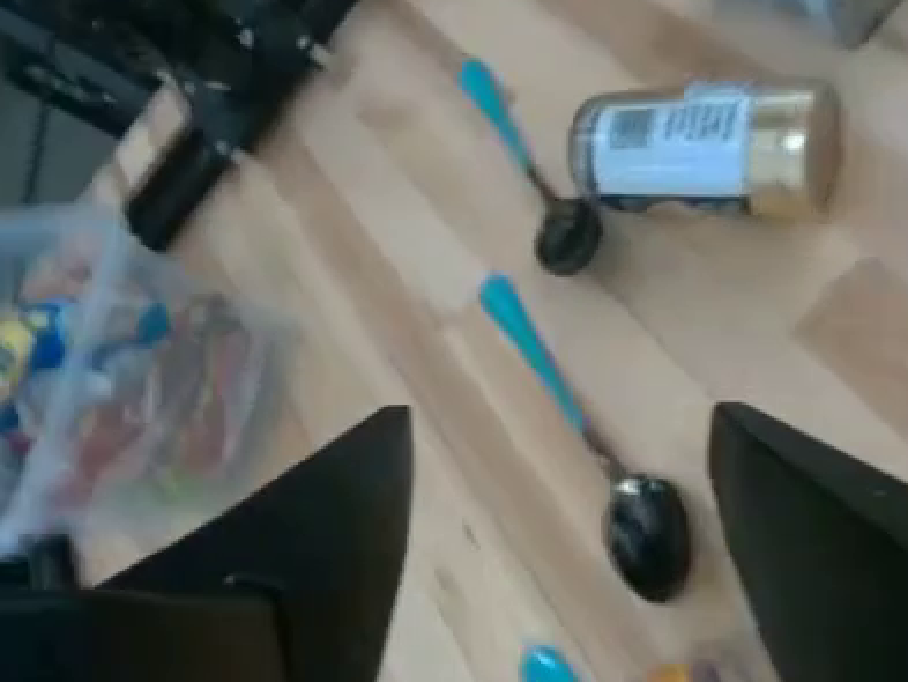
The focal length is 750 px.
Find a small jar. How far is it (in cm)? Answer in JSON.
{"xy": [722, 149], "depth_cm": 30.9}
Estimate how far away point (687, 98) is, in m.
0.322
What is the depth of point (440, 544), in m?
0.397
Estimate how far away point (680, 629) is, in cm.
31.4
